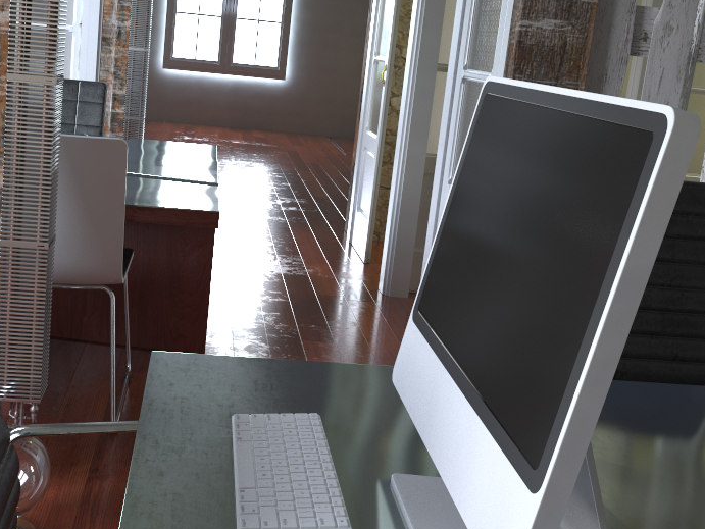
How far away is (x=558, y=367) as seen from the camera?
2.53 ft

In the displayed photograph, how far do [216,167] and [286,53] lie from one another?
7.96m

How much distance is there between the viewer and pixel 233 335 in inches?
148

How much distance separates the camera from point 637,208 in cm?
71

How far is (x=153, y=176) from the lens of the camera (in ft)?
11.4

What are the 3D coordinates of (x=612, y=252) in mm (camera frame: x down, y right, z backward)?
(-10, 204, -727)

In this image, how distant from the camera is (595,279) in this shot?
74 centimetres

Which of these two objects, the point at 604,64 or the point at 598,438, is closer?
the point at 598,438

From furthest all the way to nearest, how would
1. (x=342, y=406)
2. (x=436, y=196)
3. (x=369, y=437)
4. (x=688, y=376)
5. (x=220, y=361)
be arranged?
1. (x=436, y=196)
2. (x=688, y=376)
3. (x=220, y=361)
4. (x=342, y=406)
5. (x=369, y=437)

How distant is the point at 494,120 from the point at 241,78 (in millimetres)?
10841

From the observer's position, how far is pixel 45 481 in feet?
6.80

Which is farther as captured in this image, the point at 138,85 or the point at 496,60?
the point at 138,85

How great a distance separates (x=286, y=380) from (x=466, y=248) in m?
0.43

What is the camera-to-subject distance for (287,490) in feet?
3.34

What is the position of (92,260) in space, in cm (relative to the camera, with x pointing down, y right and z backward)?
(-1, -76, -260)

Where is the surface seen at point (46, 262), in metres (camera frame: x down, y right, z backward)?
(0.00, -0.74, -2.14)

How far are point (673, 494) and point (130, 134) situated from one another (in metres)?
4.44

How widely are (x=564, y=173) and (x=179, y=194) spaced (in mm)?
2434

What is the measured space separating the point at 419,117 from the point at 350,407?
3.27 metres

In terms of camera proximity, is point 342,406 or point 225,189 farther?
point 225,189

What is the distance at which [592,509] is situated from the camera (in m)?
0.97

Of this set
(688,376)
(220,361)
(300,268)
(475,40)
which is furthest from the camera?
(300,268)

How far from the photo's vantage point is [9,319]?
216 centimetres
